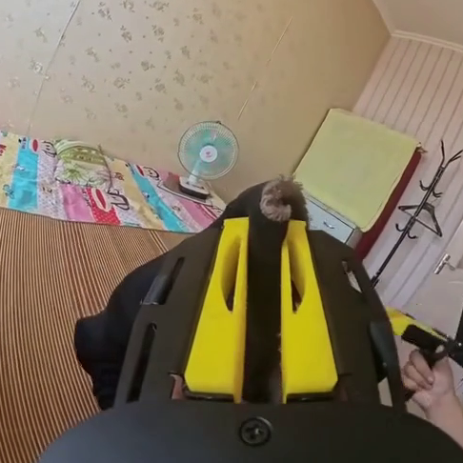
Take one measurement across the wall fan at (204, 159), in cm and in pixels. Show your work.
Real span: about 37.8 cm
Endpoints: (178, 149), (230, 170)
Span in pixels = sqrt((230 - 178)^2 + (170 - 149)^2) = 56 px
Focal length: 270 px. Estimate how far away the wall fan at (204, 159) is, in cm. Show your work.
Depth = focal length * real span / span in pixels = 270 * 37.8 / 56 = 182.2 cm
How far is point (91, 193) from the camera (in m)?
1.151
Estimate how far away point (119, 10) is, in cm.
115.9
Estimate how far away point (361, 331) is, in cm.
7.3
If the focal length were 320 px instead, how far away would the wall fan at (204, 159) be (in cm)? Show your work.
Depth = focal length * real span / span in pixels = 320 * 37.8 / 56 = 216.0 cm
